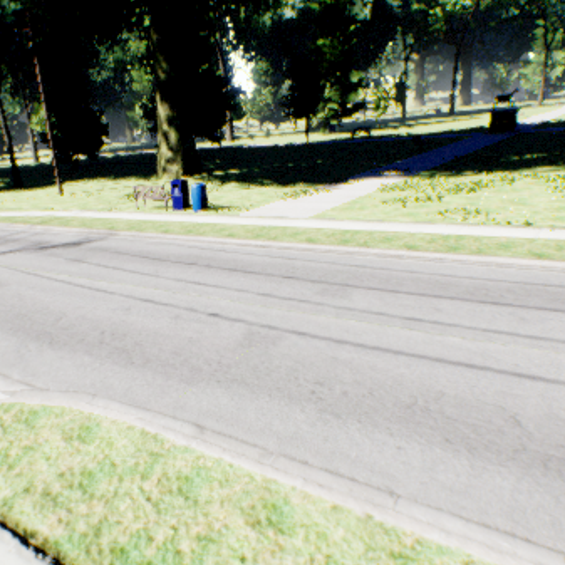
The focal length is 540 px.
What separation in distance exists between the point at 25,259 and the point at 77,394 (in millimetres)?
10052

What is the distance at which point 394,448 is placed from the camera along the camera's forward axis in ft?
19.7

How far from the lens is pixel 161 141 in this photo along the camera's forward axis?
1406 inches

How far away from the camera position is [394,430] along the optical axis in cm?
636

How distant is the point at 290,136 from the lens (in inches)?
3004

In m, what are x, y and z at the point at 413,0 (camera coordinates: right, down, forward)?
(17.76, -40.13, 85.27)

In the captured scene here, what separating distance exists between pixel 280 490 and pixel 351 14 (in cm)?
8275

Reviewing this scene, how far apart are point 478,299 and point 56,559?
8.51 meters

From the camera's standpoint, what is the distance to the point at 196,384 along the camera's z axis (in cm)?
748

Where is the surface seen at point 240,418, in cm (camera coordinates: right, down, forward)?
(-54, 171, 662)

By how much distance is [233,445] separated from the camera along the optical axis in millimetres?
6065

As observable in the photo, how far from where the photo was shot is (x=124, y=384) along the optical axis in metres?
7.48

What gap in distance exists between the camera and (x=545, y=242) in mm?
13725

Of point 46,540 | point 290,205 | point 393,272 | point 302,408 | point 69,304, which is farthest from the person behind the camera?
point 290,205

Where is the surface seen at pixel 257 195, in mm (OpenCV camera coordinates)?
(-1309, -3935, 25125)

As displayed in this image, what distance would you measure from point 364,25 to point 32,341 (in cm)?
8088

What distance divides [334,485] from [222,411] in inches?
75.5

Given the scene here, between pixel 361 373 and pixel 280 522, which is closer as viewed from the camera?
pixel 280 522

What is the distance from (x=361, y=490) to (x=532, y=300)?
6.29m

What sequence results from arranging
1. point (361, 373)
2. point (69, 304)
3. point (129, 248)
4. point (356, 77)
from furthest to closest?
point (356, 77)
point (129, 248)
point (69, 304)
point (361, 373)

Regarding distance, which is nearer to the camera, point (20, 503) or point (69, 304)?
point (20, 503)

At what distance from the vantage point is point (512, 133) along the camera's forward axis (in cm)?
4742

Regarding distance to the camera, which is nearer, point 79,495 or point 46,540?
point 46,540
